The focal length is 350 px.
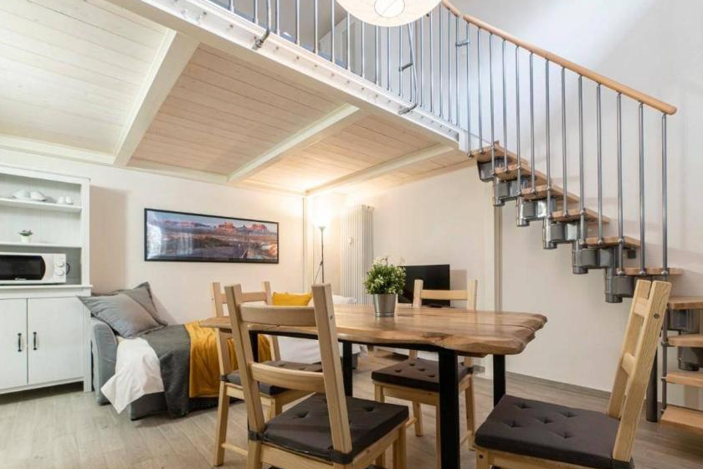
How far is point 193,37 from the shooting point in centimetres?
180

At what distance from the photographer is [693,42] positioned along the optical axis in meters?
2.60

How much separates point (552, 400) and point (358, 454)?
2.38 m

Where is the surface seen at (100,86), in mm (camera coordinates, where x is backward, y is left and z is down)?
(-2513, 1732, -1010)

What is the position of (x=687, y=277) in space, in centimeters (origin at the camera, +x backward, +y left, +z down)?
(-248, -239, 31)

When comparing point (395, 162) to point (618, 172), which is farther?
point (395, 162)

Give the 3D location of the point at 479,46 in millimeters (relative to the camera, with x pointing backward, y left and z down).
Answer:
(-3811, -1351, -1956)

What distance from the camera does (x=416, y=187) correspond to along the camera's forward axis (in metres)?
4.46

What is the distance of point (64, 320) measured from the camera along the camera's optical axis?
3.04 metres

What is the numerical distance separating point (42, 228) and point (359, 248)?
338 centimetres

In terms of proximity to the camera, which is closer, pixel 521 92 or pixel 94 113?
pixel 94 113

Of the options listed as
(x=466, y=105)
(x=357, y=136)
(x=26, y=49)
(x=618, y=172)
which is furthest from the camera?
(x=466, y=105)

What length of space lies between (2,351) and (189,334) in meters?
1.42

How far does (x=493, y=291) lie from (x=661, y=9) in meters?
2.56

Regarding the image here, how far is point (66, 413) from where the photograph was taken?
8.41ft

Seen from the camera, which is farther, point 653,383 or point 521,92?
point 521,92

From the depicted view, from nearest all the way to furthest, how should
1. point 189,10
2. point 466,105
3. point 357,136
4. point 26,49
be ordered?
point 189,10
point 26,49
point 357,136
point 466,105

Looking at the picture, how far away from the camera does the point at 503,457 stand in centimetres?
110

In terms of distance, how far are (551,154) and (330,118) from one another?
80.7 inches

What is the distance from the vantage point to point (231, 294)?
1139mm

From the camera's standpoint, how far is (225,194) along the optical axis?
15.0ft

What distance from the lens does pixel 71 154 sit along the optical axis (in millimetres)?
3580

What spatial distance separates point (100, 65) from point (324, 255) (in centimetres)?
349
